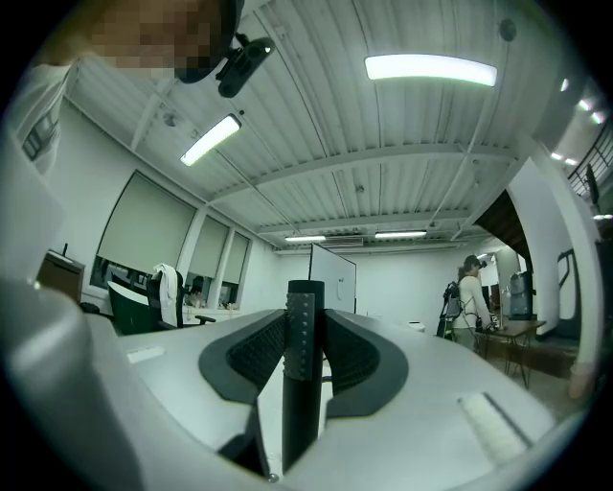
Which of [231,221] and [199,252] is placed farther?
[231,221]

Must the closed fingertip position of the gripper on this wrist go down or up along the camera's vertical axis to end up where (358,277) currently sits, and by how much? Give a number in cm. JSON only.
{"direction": "down", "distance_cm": 102.0}

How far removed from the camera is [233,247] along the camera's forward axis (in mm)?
3712

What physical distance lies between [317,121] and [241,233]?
11.215 ft

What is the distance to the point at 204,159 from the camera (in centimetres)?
187.6

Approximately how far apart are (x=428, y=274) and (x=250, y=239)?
5205 millimetres

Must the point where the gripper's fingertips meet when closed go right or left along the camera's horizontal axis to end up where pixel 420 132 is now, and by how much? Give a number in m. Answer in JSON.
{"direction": "right", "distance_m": 1.308}

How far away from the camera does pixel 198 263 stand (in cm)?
274.1

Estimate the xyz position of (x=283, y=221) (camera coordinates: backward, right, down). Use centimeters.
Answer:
(-361.6, -62.0, -49.7)

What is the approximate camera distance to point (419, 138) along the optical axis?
1239 millimetres

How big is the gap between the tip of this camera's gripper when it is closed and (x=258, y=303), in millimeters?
4696

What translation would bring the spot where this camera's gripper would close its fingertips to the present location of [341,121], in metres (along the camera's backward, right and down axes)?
(-1.185, 0.377, -1.353)

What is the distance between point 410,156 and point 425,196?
1188 mm

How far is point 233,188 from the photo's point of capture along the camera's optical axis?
2.455m

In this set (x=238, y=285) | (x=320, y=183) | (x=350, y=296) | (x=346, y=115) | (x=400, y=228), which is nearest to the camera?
(x=346, y=115)

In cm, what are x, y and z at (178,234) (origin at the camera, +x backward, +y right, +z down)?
(-238.8, -264.5, -12.5)

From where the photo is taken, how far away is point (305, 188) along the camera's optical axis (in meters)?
2.434

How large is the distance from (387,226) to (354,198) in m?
1.385

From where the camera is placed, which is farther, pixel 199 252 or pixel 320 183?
pixel 199 252

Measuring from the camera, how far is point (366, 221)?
2943 mm

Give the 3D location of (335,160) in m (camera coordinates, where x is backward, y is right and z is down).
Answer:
(-1.680, 0.358, -1.013)

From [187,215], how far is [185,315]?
209.1 cm

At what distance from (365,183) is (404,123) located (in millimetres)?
1072

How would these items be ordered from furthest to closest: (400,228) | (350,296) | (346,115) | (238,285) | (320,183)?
(238,285) > (400,228) > (320,183) > (350,296) > (346,115)

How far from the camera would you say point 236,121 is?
1.072m

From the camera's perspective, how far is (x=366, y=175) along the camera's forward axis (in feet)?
6.506

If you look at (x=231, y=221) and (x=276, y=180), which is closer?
(x=276, y=180)
